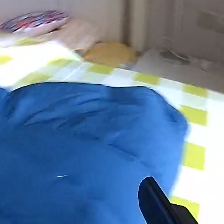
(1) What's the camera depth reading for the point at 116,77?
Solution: 21.1 inches
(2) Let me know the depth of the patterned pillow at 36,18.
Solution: 40.5 inches
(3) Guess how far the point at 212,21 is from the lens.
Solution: 41.6 inches
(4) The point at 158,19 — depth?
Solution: 45.0 inches
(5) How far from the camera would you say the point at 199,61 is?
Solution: 43.5 inches
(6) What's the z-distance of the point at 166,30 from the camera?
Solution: 45.5 inches
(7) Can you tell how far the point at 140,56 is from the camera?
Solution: 44.8 inches
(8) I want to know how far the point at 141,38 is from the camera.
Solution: 46.6 inches
